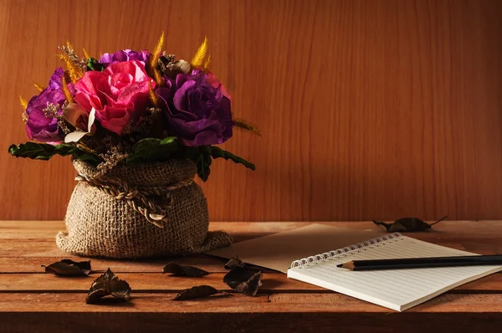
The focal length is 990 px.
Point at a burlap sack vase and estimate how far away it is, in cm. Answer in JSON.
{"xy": [133, 208], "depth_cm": 68.6}
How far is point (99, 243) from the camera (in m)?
0.692
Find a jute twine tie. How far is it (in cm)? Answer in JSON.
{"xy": [139, 196], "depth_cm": 68.4}
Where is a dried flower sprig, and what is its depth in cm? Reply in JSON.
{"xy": [156, 60], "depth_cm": 70.2}
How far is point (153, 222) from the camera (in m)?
0.682
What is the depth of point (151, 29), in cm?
85.5
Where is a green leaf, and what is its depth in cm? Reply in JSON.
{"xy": [51, 151], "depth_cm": 69.5}
